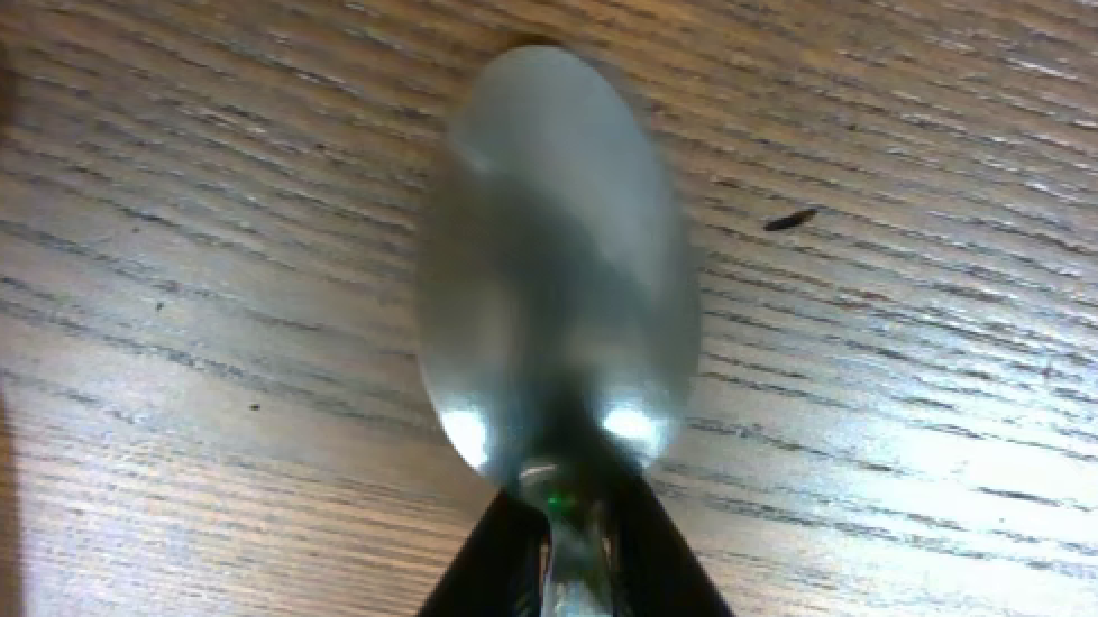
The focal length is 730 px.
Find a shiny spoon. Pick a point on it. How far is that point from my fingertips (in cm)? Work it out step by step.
Where the fingertips would meet: pixel (574, 515), depth ≈ 9.5 cm
Shiny spoon: pixel (557, 256), depth ≈ 7.7 cm
Ahead = object depth − fingertip depth = 7.7 − 9.5 = -1.8 cm
Right of the fingertips ≈ -0.2 cm
Down from the fingertips ≈ -3.4 cm
Straight-line distance = √(ahead² + right² + down²) = √((-1.8)² + (-0.2)² + (-3.4)²) = 3.9 cm
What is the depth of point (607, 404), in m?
0.085
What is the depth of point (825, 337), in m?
0.084
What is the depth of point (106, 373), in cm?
8.8
